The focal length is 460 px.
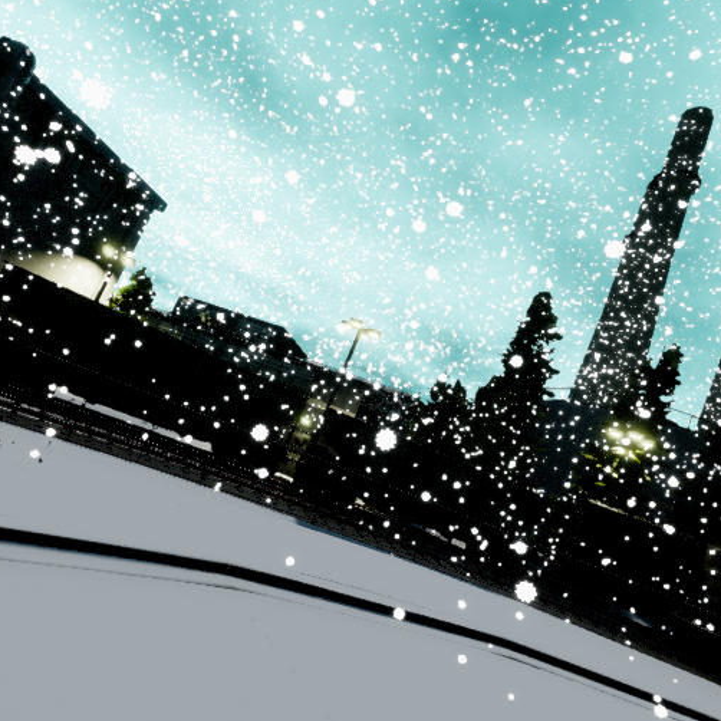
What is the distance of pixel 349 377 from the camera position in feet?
35.3

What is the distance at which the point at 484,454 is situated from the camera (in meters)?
32.7

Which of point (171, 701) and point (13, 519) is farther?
point (13, 519)

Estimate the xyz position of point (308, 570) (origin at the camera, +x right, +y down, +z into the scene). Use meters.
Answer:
(-1.04, 4.27, 8.94)

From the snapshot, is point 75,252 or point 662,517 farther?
point 75,252

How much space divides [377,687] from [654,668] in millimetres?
12389

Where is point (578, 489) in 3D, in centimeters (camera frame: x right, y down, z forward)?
(1359, 814, 2752)

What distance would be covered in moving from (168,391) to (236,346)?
53.0ft

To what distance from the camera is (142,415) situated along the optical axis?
18777 mm

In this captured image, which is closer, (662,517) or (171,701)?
(171,701)

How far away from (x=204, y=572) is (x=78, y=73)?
6688 millimetres

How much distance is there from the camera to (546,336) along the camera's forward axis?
115 ft

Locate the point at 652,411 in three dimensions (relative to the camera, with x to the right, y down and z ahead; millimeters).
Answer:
(18088, 3294, 27531)

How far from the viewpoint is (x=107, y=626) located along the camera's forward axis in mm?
4787

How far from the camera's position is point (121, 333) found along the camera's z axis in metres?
18.5

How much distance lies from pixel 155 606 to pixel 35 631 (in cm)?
157

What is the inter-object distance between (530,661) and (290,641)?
627cm

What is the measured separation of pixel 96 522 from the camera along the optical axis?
280 inches

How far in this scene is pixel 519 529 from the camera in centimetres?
3432

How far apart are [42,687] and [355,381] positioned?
2786cm

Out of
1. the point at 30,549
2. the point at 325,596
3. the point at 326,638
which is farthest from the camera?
the point at 325,596

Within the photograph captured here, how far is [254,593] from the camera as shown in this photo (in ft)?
24.1

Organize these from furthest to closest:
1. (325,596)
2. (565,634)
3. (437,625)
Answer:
(565,634), (437,625), (325,596)
